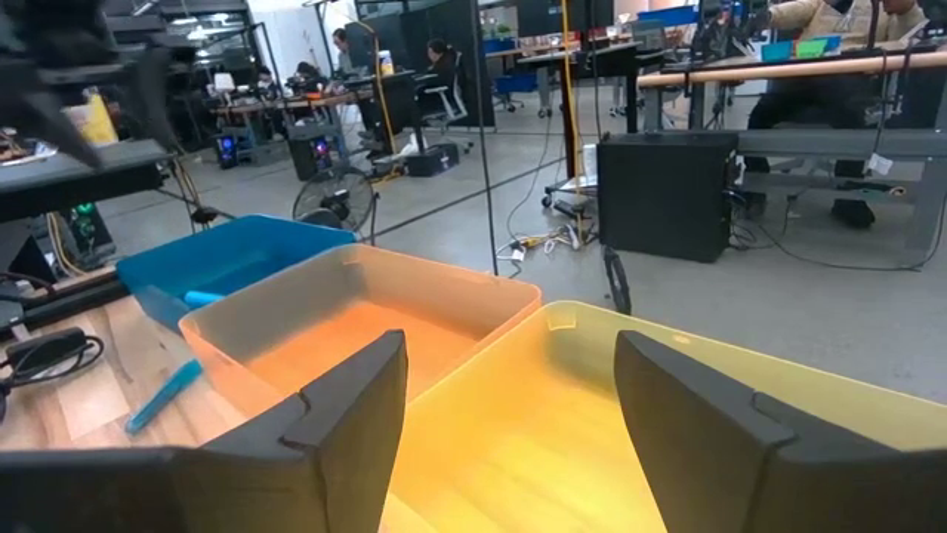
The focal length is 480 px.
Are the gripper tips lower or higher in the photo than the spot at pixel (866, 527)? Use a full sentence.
The gripper tips are higher in the photo.
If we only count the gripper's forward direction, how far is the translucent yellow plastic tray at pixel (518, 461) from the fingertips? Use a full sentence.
Along the gripper's pointing direction, the translucent yellow plastic tray at pixel (518, 461) lies ahead of the fingertips by 14.1 cm.
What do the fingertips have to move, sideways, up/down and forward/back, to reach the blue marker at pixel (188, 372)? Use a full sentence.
For the jaws to reach the blue marker at pixel (188, 372), they need to travel 26.9 cm to the left, 18.7 cm down and 28.1 cm forward.
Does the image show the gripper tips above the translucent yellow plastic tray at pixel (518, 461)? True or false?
True.
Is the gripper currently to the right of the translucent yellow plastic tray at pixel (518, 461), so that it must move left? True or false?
false
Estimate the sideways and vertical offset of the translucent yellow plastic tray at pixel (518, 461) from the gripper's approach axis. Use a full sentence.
The in-plane displacement from the gripper axis to the translucent yellow plastic tray at pixel (518, 461) amounts to 2.0 cm to the right and 16.0 cm down.
